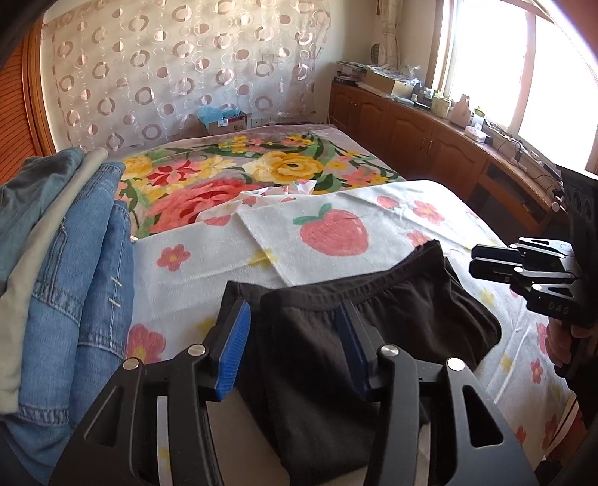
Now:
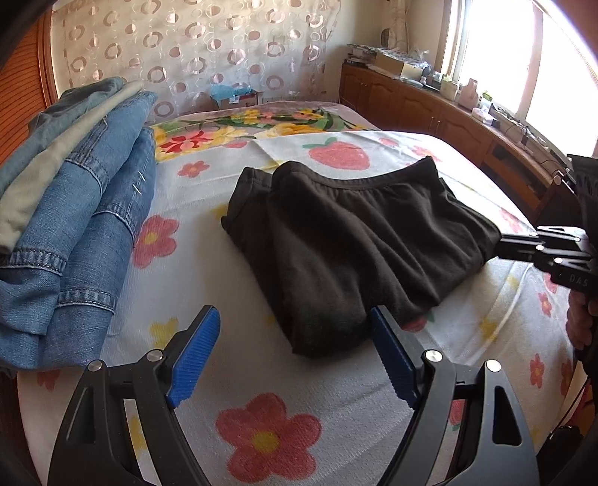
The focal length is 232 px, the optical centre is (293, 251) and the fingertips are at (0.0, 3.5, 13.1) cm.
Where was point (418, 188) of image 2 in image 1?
[421, 286]
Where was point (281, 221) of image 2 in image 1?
[275, 373]
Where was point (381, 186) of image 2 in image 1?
[381, 291]
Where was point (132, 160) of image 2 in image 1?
[104, 262]
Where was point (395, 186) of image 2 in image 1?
[396, 290]
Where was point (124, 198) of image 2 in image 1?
[103, 321]
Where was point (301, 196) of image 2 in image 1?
[294, 344]
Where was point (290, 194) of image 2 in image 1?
[281, 337]
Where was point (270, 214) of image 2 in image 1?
[261, 354]
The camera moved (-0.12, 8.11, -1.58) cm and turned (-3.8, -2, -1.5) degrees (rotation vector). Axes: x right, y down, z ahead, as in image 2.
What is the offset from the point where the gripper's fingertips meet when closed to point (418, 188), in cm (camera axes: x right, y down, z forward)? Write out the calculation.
Same point in image 1: (421, 286)
Lens distortion: too large to triangulate
Depth by eye ≈ 18.8 cm
Right of the camera ≈ 11.7 cm
Down from the camera ≈ -5.9 cm
Offset = (right, down, depth) − fingertips = (11.7, -5.9, 18.8) − (0.0, 3.5, 13.1) = (11.7, -9.4, 5.7) cm
Between the fingers? no
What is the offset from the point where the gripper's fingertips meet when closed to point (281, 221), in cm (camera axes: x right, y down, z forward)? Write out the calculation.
Same point in image 1: (275, 373)
Lens distortion: too large to triangulate
Depth by eye ≈ 14.5 cm
Right of the camera = (x − centre x) × depth ÷ focal length = (281 − 293) × 14.5 ÷ 232 = -0.8 cm
Down from the camera = (y − centre y) × depth ÷ focal length = (221 − 251) × 14.5 ÷ 232 = -1.9 cm
Offset = (right, down, depth) − fingertips = (-0.8, -1.9, 14.5) − (0.0, 3.5, 13.1) = (-0.8, -5.4, 1.4) cm
Between the fingers? no
